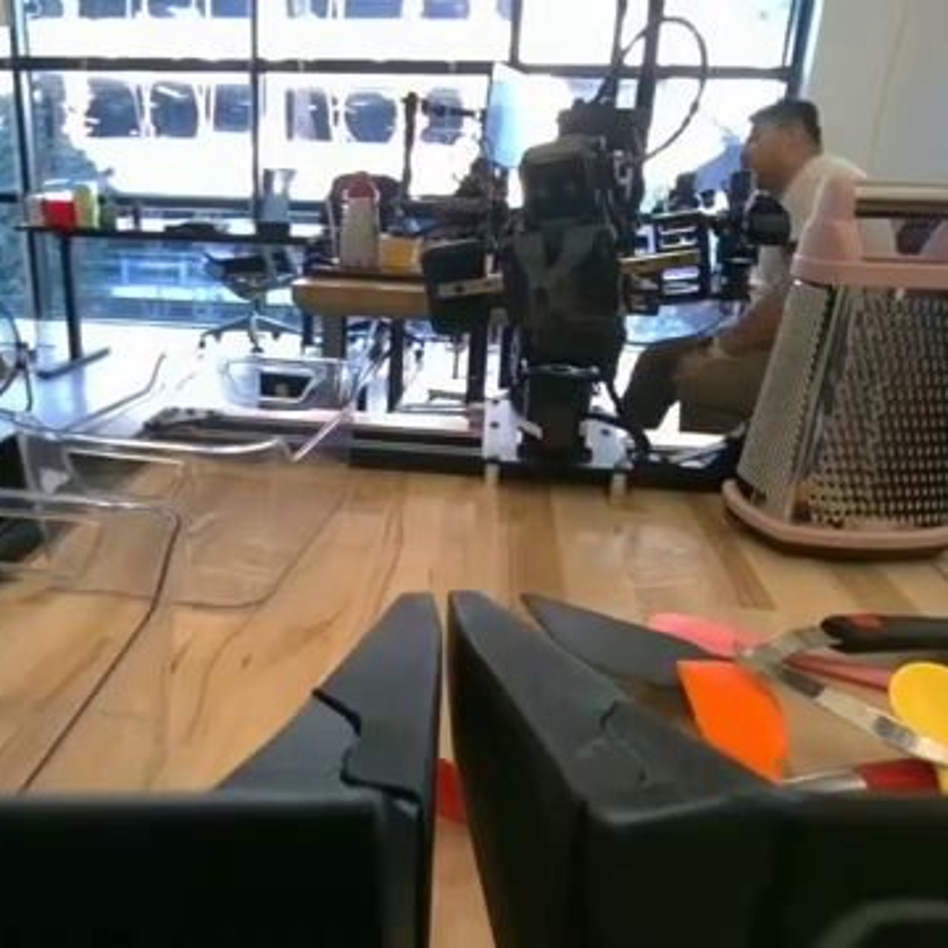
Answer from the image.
> What vertical jog, in the gripper's own frame, puts the fingertips in line with the yellow spoon?
[A] 6.6 inches up
[B] 6.6 inches down
[B] 6.6 inches down
> On which side, left or right, of the fingers is the yellow spoon?
[A] right
[B] left
[A] right
> What forward distance along the gripper's pointing direction separates the fingertips from the yellow spoon?
[A] 1.4 inches
[B] 9.1 inches
[C] 2.7 inches
[D] 4.9 inches
[B] 9.1 inches
